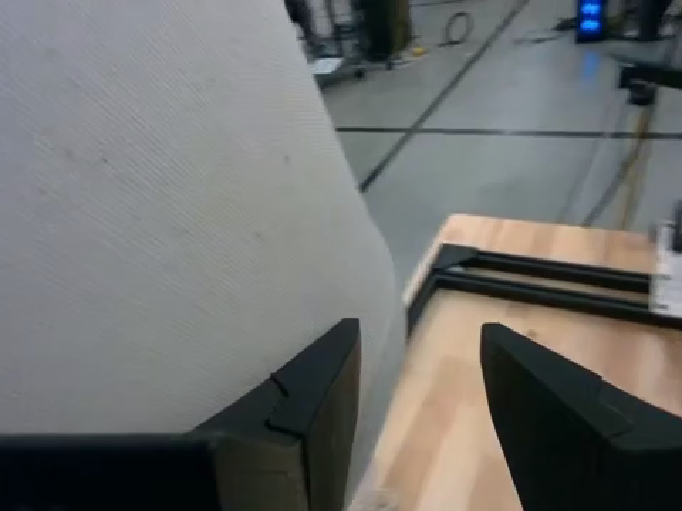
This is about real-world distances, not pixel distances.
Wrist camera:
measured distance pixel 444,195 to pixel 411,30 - 2.77 m
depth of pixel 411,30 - 4.44 m
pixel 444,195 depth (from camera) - 2.41 m
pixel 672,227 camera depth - 0.61 m
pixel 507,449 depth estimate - 0.09 m
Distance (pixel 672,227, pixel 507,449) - 0.69 m
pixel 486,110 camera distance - 3.05 m
